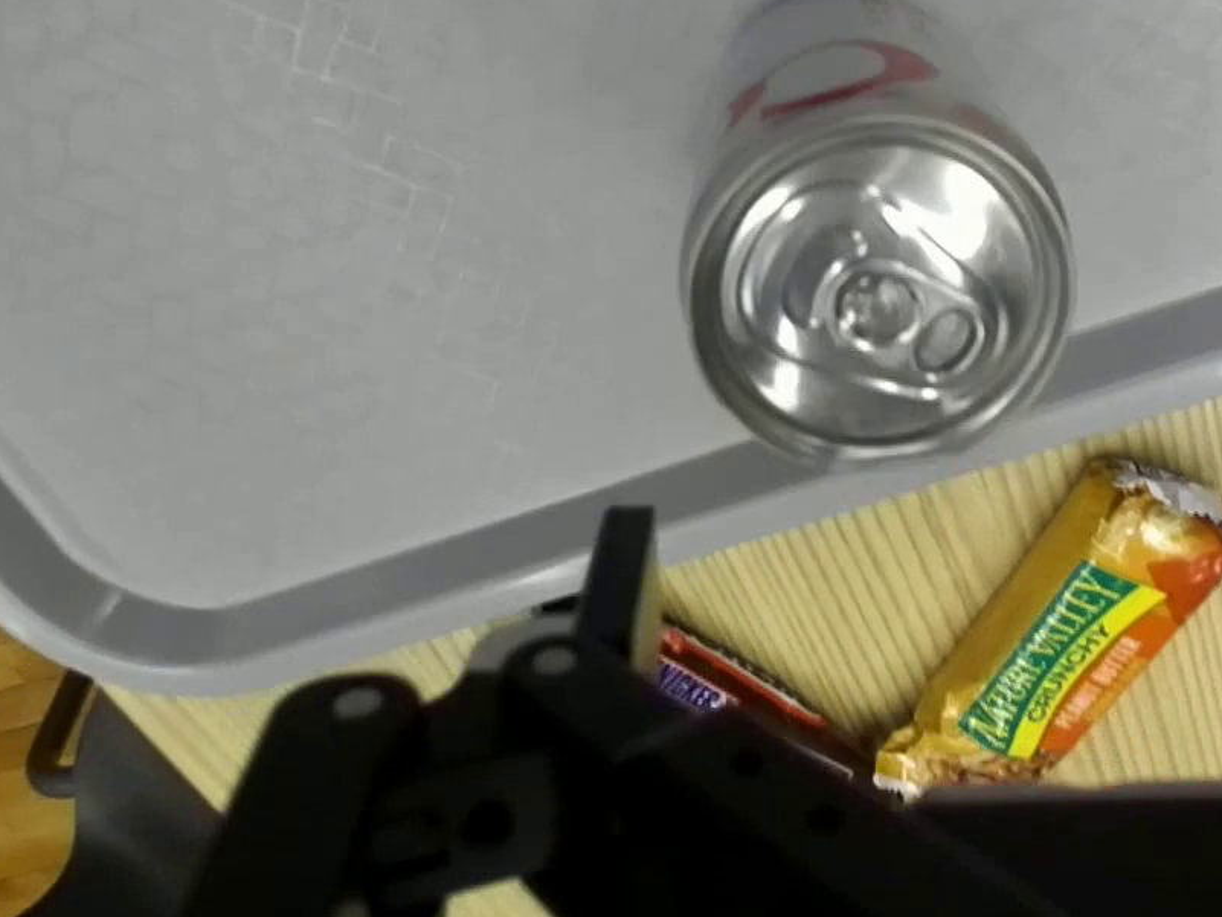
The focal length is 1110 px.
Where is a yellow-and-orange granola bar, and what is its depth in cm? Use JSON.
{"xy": [1067, 630], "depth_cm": 29.0}
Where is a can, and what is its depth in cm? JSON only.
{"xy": [874, 296], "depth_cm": 15.4}
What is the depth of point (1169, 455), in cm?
29.4
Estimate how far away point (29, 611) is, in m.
0.297
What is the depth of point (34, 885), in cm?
150.5
